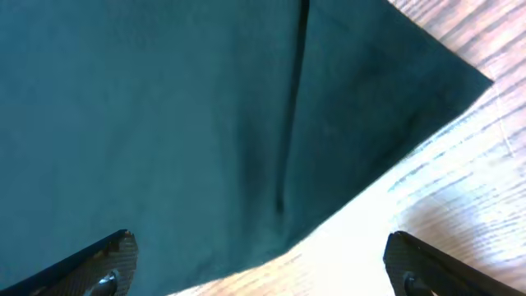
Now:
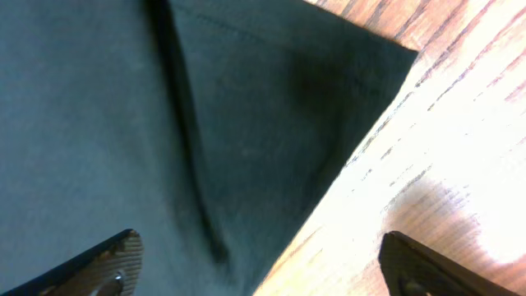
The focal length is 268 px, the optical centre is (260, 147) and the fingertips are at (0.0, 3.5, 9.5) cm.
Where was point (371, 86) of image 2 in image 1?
[448, 100]
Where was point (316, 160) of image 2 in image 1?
[382, 149]
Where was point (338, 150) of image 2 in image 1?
[404, 144]
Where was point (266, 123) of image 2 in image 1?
[352, 111]
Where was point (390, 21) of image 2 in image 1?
[477, 53]
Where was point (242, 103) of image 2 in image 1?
[339, 90]
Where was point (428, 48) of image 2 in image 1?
[500, 81]
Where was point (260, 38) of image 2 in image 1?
[370, 44]
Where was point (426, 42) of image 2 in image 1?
[499, 75]
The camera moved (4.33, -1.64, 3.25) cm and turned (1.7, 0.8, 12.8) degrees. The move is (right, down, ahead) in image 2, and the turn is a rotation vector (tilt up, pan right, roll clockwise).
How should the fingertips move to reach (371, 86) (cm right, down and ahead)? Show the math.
Match in image 1: (448, 100)
Lens distortion: small
With the camera's turn undone = (448, 100) rotated by (-1.7, -0.8, -12.8) degrees = (427, 69)
Shift in x = 427 - 371 = 56 px
Pixels from centre = 427 - 260 = 167 px
Depth = (focal length · move right - pixels from centre · move ahead) / shift = (268 · 4.33 - 167 · 3.25) / 56 = (1160.44 - 542.75) / 56 = 617.69 / 56 = 11.0 cm
Right of the camera = (x - centre x) · depth / focal length = (371 - 260) · 11.0 / 268 = 4.6 cm
Down from the camera = (y - centre y) · depth / focal length = (86 - 147) · 11.0 / 268 = -2.5 cm
From the fingertips = (right, down, depth) - fingertips = (4.6, -2.5, 11.0) - (0.0, 3.5, 9.5) = (4.6, -6.0, 1.5) cm
If I closed now, would that point be between the fingertips? no
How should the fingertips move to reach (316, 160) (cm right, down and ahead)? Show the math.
Match in image 1: (382, 149)
Lens distortion: small
With the camera's turn undone = (382, 149) rotated by (-1.7, -0.8, -12.8) degrees = (376, 130)
Shift in x = 376 - 316 = 60 px
Pixels from centre = 376 - 260 = 116 px
Depth = (focal length · move right - pixels from centre · move ahead) / shift = (268 · 4.33 - 116 · 3.25) / 60 = (1160.44 - 377) / 60 = 783.44 / 60 = 13.1 cm
Right of the camera = (x - centre x) · depth / focal length = (316 - 260) · 13.1 / 268 = 2.7 cm
Down from the camera = (y - centre y) · depth / focal length = (160 - 147) · 13.1 / 268 = 0.6 cm
From the fingertips = (right, down, depth) - fingertips = (2.7, 0.6, 13.1) - (0.0, 3.5, 9.5) = (2.7, -2.9, 3.6) cm
If I closed now, would that point be between the fingertips? no
